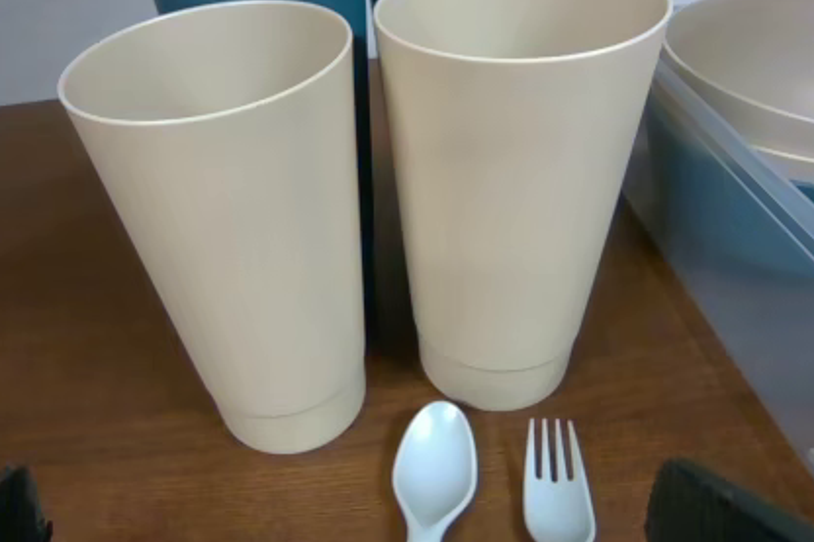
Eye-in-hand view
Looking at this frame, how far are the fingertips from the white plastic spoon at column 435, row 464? Around 17.2 centimetres, I'd say.
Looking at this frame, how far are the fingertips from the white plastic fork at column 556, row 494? Around 17.8 centimetres, I'd say.
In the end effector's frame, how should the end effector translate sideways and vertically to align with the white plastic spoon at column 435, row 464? It's 3.4 centimetres right and 11.2 centimetres down.
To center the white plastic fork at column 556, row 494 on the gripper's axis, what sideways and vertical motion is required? Shift 8.0 centimetres right and 11.3 centimetres down.
